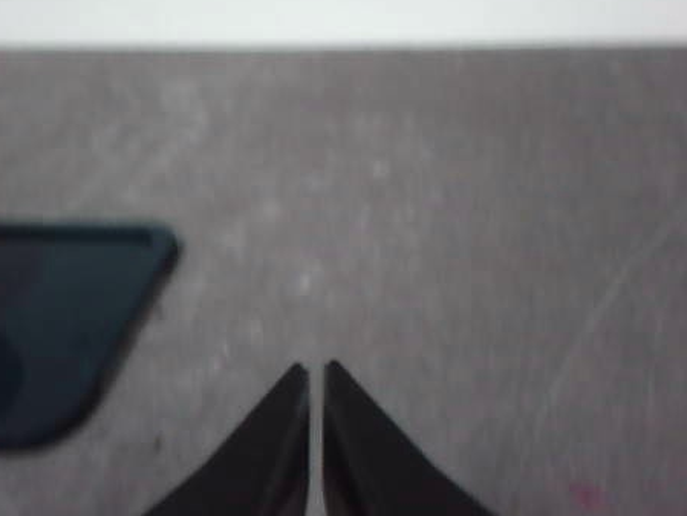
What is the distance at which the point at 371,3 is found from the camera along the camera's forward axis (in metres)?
0.660

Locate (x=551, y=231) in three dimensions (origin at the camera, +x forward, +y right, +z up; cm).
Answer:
(38.6, 11.4, 1.5)

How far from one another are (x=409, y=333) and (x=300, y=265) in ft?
0.254

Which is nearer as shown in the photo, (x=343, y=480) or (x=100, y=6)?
(x=343, y=480)

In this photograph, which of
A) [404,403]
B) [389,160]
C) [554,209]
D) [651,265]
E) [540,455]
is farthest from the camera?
[389,160]

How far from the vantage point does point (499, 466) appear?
10.15 inches

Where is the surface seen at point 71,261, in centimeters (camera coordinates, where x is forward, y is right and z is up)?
(37.0, -14.8, -0.2)

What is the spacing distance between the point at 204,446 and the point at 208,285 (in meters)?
0.105

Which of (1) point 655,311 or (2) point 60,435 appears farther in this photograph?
(1) point 655,311

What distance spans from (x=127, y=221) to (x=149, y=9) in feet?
1.195

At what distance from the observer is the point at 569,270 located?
355 millimetres

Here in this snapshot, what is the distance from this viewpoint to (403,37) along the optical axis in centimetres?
67.4

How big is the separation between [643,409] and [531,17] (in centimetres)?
47.4

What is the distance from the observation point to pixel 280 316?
332 mm

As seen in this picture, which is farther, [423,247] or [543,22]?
[543,22]

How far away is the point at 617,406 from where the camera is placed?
0.280 m

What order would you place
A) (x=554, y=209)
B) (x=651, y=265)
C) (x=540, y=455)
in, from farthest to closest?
(x=554, y=209) > (x=651, y=265) > (x=540, y=455)

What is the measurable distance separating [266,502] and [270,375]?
22.2cm

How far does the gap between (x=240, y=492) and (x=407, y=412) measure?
0.206 meters

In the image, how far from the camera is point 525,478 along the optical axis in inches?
9.97

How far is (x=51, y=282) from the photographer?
0.354m

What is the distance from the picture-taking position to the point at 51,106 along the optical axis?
57.7cm

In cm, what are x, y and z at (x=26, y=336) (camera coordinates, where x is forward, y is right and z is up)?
(32.0, -14.8, -3.7)
